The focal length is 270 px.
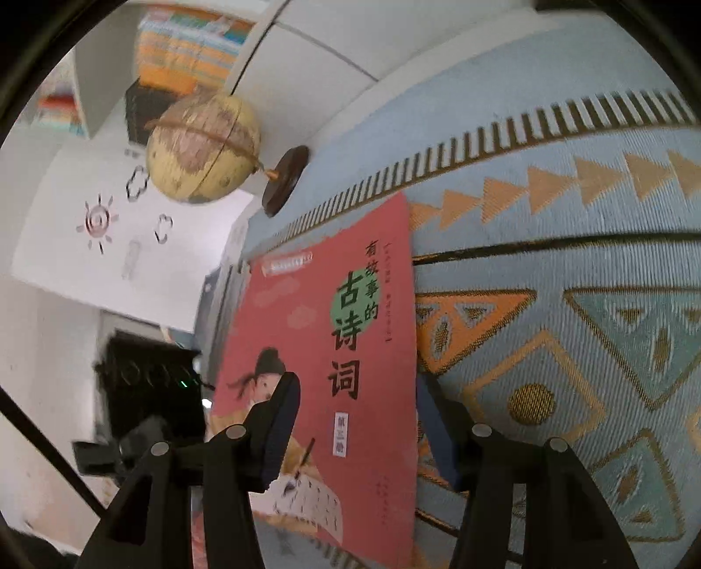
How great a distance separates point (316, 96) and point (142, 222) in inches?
62.73

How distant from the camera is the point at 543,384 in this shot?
0.071m

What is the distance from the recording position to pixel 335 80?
298mm

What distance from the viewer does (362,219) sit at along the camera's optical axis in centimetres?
17.3

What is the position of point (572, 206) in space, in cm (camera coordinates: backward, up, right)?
(-6.9, 3.7, 7.9)

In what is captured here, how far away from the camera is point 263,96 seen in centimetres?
33.7

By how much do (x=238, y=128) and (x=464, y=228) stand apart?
37.3 cm

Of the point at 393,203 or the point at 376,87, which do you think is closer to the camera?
the point at 393,203

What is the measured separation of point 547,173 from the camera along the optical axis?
0.078m

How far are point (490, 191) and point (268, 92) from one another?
0.435 metres

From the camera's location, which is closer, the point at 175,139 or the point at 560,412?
the point at 560,412

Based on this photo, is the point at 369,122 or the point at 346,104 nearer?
the point at 369,122

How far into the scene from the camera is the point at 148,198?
4.167 ft

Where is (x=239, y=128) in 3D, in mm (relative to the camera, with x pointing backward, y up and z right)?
(-309, 267, -168)

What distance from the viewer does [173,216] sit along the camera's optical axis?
1396 mm

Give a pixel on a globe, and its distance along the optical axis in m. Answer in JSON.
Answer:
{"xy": [202, 149], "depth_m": 0.280}

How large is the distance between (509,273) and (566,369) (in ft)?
0.137

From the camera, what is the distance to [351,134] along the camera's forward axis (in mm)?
228
